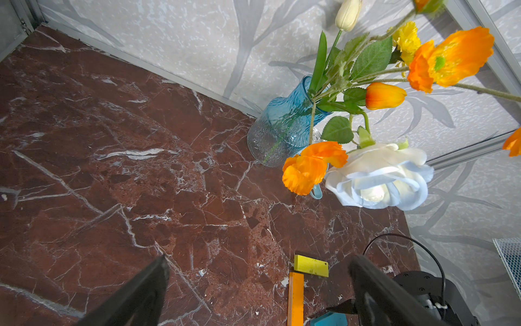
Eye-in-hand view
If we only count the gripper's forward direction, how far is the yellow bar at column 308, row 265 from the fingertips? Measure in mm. About 199 millimeters.
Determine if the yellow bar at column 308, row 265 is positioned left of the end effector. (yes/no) no
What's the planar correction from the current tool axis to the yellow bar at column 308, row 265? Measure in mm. 108 millimeters to the right, 282 millimeters down.
